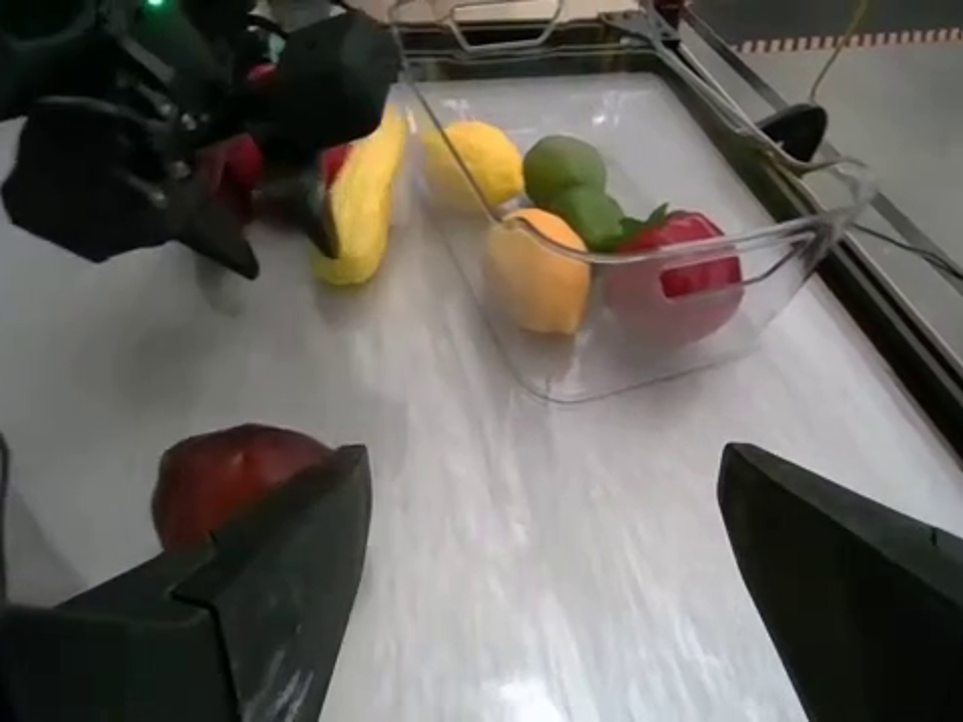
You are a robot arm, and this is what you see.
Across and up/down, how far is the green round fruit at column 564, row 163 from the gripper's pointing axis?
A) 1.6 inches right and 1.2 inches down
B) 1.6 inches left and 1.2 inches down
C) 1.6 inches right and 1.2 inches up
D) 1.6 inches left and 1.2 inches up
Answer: C) 1.6 inches right and 1.2 inches up
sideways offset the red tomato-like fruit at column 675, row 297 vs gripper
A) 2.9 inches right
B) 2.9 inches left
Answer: A) 2.9 inches right
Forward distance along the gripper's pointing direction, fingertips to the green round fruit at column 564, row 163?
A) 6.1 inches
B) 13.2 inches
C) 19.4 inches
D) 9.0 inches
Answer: B) 13.2 inches
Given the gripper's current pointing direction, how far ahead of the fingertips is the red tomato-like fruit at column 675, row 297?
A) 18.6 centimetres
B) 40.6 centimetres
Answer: A) 18.6 centimetres
